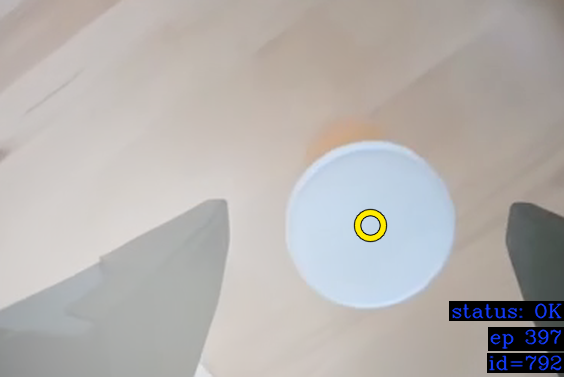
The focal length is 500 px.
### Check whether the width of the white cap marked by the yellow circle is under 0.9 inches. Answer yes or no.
No

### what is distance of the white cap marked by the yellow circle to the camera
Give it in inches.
5 inches

